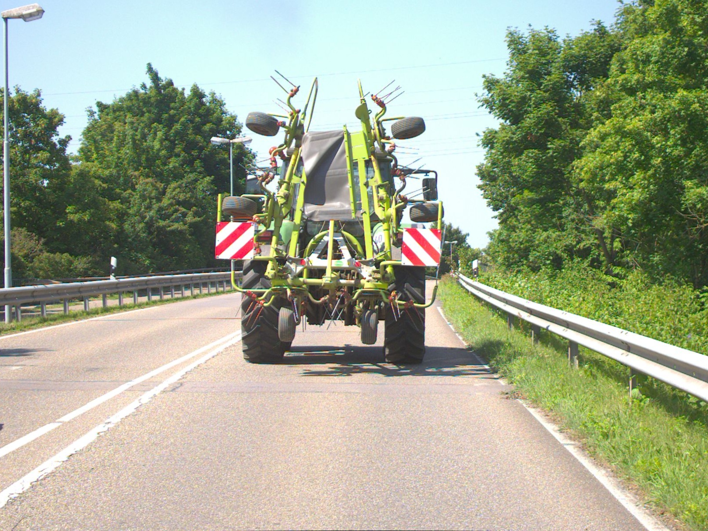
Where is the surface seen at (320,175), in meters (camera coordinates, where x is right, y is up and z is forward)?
(-0.37, 0.97, 16.40)

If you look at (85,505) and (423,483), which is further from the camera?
(423,483)

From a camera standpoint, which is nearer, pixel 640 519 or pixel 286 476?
pixel 640 519

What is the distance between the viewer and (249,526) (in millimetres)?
8084

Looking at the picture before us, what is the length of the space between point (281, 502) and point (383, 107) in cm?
861

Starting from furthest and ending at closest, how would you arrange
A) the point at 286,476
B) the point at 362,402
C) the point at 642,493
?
the point at 362,402, the point at 286,476, the point at 642,493

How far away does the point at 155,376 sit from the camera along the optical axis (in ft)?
55.4

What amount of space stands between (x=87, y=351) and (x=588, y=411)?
9.90 metres

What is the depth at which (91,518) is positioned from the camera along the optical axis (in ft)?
27.2

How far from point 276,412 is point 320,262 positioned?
386cm

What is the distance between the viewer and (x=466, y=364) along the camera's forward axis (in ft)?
62.8

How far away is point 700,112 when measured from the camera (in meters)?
27.1

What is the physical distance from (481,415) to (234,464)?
3.50 m

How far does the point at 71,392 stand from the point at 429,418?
4.01 m

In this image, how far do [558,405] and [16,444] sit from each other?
492 cm

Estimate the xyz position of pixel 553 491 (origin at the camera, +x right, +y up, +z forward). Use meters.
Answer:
(1.21, -1.36, 9.21)

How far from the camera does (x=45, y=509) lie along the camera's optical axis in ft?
28.2

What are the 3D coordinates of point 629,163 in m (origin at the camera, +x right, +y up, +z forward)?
(5.11, 1.87, 28.06)

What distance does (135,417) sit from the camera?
13.1m

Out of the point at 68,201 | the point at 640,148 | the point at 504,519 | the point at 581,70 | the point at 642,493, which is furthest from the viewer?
the point at 68,201

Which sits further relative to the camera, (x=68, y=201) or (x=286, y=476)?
(x=68, y=201)

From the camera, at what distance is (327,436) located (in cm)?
1174

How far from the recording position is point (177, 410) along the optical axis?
13.5 m
